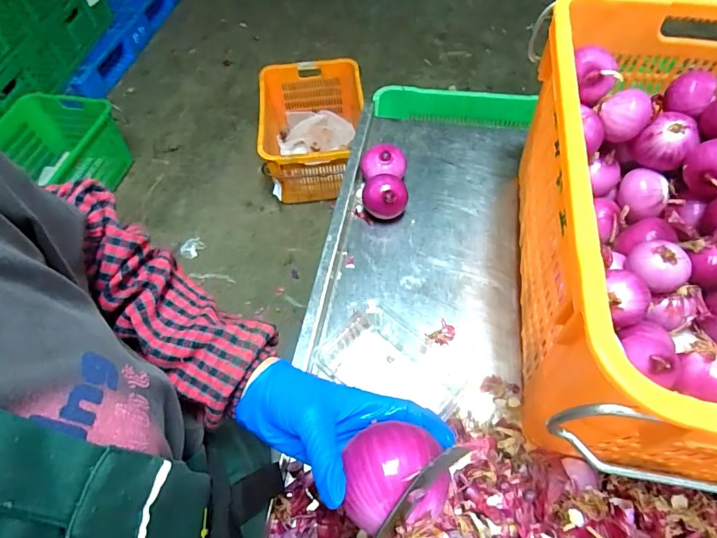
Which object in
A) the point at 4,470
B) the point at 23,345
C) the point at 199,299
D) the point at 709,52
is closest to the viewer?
the point at 4,470

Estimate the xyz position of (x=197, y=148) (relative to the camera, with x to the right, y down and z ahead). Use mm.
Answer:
(-651, -486, 1743)

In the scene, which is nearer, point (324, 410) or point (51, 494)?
point (51, 494)

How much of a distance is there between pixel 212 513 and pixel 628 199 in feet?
2.21

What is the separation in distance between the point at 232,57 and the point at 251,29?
0.467 feet

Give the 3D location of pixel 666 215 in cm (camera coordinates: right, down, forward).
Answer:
(45.6, -7.9, 63.7)

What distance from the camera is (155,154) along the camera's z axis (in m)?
1.65

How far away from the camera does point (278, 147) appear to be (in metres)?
1.63

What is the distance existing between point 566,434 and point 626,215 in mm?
425

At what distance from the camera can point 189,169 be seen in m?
1.61

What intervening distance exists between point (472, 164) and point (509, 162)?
0.07m

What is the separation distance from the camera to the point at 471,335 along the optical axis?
619 mm

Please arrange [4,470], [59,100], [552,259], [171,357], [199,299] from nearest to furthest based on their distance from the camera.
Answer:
[4,470] < [171,357] < [199,299] < [552,259] < [59,100]

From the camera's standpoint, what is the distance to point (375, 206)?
27.07 inches

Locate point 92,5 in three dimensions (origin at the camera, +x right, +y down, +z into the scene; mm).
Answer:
(-1014, -1004, 1642)

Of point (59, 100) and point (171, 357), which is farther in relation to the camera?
point (59, 100)

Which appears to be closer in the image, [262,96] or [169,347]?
[169,347]

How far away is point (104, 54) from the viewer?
170.9 cm

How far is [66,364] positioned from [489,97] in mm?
1189

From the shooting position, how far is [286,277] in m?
1.42

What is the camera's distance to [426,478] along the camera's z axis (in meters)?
0.26

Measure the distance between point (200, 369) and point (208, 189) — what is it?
4.510 ft

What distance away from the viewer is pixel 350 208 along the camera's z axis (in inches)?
29.36
